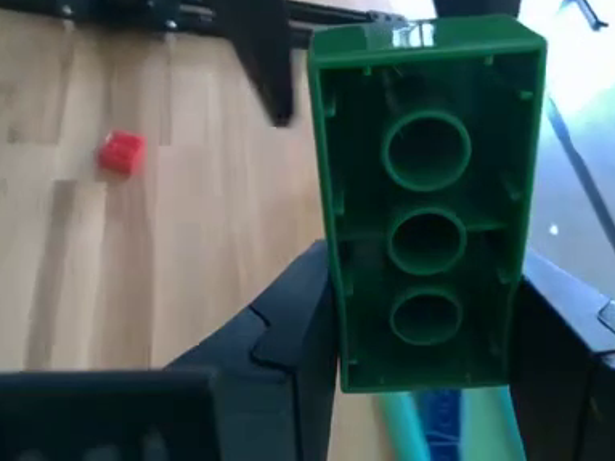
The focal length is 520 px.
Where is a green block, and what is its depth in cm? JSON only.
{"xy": [426, 85], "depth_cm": 8.1}
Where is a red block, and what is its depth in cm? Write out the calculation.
Position in the image: (122, 148)
Endpoints: (115, 171), (126, 134)
Size in pixels = √((126 - 115)² + (171 - 134)²) = 39 px
True size ≈ 3.7 cm
Depth = focal length × true size / size in pixels = 520 × 3.7 / 39 = 49.3 cm
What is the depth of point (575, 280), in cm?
8.3
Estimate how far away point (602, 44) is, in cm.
297.6
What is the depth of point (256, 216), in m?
0.528
